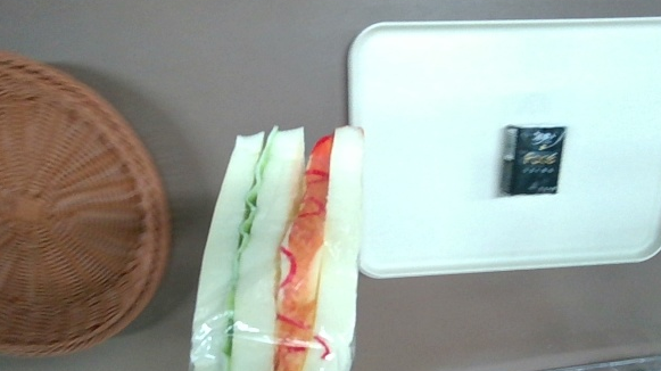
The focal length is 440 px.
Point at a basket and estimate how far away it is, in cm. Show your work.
Location: (66, 225)
Opposite edges: (65, 75), (65, 353)
Apparent size = 353 - 75 = 278 px
Actual size ≈ 27.4 cm
Distance = focal length · actual size / apparent size = 440 · 27.4 / 278 = 43.4 cm
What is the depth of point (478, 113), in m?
0.464
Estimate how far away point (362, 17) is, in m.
0.429
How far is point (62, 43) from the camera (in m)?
0.415
